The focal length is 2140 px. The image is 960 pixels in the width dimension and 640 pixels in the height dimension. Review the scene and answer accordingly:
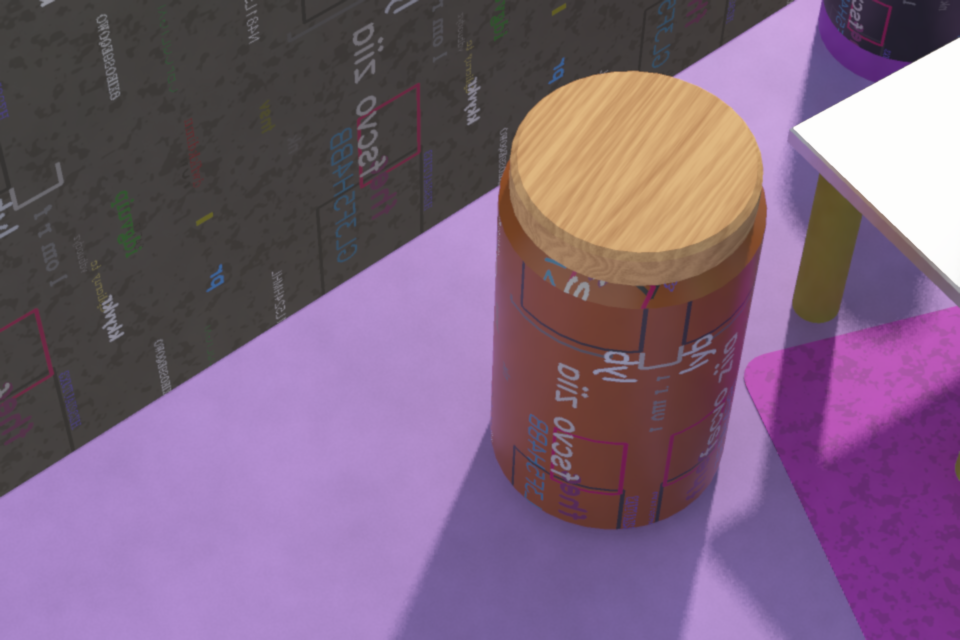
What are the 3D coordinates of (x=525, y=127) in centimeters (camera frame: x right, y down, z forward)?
(1.4, -5.8, 64.7)

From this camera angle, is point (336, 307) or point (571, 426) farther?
point (336, 307)

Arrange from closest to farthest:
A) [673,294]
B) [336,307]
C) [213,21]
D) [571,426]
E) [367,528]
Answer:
[673,294]
[571,426]
[367,528]
[336,307]
[213,21]

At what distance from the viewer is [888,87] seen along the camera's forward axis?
0.728 m

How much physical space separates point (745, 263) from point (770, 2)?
681mm

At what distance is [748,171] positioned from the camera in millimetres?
638

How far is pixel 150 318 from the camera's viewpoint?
1.074 metres

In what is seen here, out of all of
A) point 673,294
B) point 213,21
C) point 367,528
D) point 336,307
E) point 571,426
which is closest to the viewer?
point 673,294

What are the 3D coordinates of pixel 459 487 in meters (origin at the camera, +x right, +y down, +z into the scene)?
(-0.007, 0.058, 0.746)

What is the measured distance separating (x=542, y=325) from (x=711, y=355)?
5.5 centimetres

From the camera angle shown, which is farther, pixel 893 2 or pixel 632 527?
pixel 893 2

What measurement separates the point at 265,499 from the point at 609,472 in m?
0.124

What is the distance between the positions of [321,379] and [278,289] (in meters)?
0.367

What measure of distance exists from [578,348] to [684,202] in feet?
0.188

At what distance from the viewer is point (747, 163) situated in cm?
64.0

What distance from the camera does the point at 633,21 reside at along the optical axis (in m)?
1.201

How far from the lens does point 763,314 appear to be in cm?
79.4

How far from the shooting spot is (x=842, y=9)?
2.802 feet

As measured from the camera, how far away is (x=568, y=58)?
1180 millimetres

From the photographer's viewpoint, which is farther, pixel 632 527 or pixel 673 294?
pixel 632 527

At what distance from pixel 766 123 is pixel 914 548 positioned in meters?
0.200

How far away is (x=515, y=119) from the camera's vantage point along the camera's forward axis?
3.884 feet

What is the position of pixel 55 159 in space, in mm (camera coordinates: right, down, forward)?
(-188, -71, 947)
